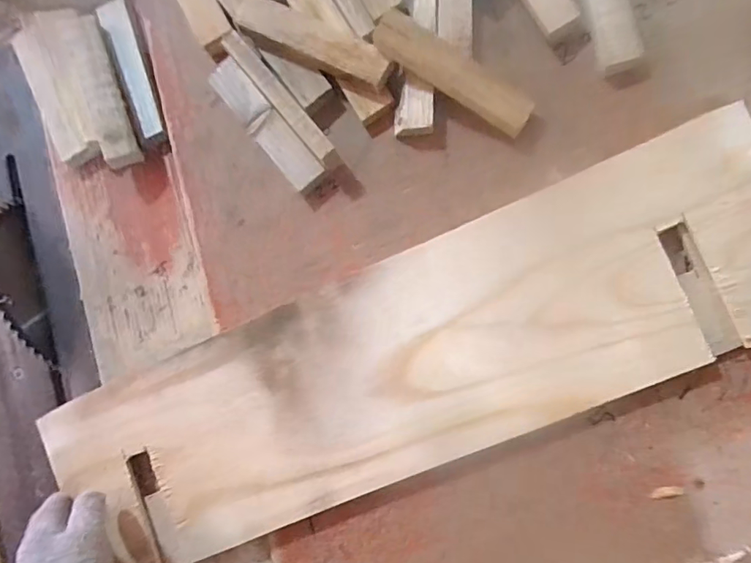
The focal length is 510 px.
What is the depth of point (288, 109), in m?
0.48
